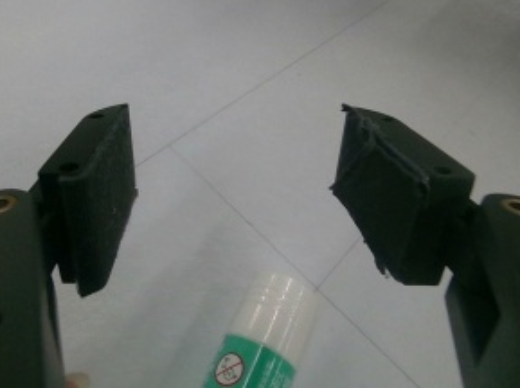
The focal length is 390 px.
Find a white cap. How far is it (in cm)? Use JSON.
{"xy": [277, 309], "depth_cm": 12.9}
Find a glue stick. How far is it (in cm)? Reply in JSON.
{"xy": [260, 354], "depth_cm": 11.9}
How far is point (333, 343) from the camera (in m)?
0.149
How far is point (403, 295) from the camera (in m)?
0.165
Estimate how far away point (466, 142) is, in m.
0.219
